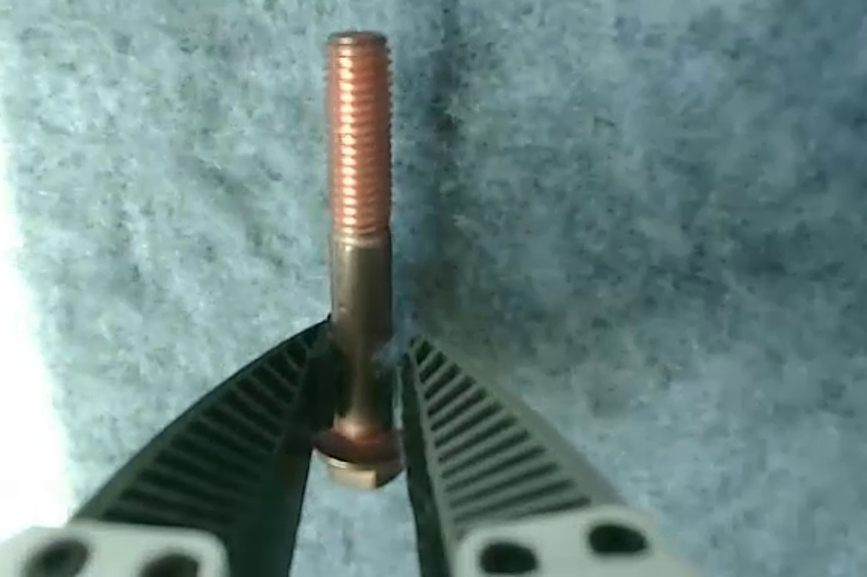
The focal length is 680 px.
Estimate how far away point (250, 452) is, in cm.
9.0
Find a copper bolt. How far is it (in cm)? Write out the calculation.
Location: (359, 449)
Opposite edges: (348, 32), (359, 485)
Apparent span = sqrt((359 - 348)^2 + (485 - 32)^2) = 453 px
Physical span ≈ 7.0 cm
Depth = focal length * physical span / apparent span = 680 * 7.0 / 453 = 10.5 cm
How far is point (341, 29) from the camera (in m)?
0.110
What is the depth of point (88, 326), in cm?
14.2
